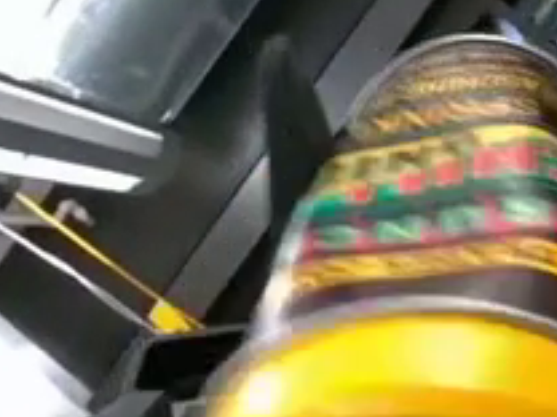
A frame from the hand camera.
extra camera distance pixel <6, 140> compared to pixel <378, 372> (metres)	1.7
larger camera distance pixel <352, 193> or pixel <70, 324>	pixel <70, 324>
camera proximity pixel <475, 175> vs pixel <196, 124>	pixel <475, 175>
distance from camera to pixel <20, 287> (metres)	2.9
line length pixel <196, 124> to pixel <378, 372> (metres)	2.7
